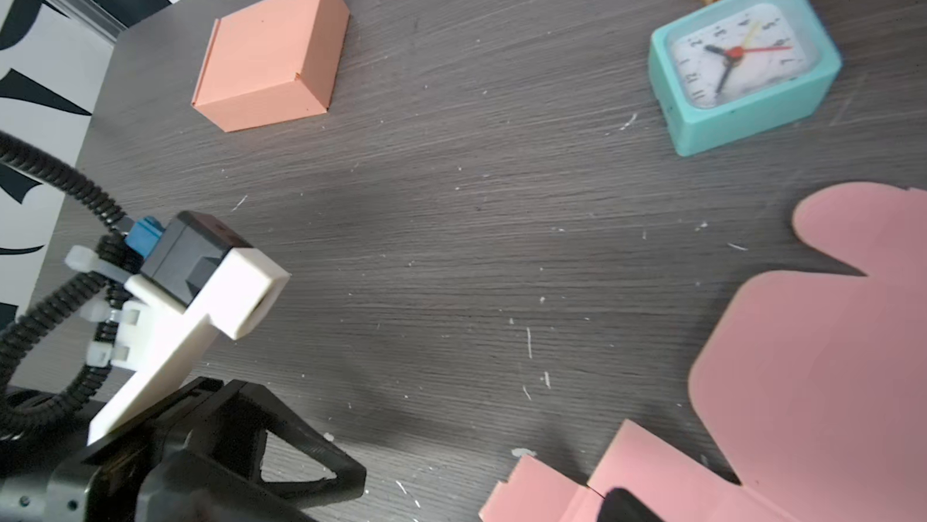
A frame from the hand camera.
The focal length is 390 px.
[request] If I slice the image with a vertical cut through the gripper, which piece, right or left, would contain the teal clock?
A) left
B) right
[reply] B
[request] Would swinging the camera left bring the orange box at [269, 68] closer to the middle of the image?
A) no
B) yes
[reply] B
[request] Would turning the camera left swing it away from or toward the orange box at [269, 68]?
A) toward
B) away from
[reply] A
